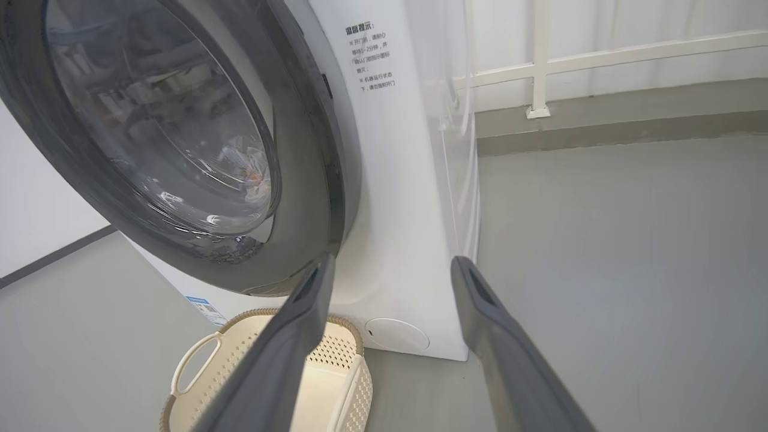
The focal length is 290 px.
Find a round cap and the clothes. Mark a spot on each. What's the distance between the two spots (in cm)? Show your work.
Round cap: at (396, 334), depth ≈ 43.2 cm
Clothes: at (249, 167), depth ≈ 40.3 cm
Difference in the image plane ≈ 31.5 cm
Depth difference = 43.2 − 40.3 = 2.9 cm
Distance = √(difference in the image plane² + depth difference²) = √(31.5² + 2.9²) = 31.6 cm
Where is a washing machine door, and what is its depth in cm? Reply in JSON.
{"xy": [299, 180], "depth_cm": 25.2}
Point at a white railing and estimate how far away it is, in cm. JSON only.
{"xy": [539, 60], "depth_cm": 81.5}
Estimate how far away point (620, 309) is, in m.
0.441
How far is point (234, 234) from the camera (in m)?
0.381
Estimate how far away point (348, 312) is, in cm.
43.4
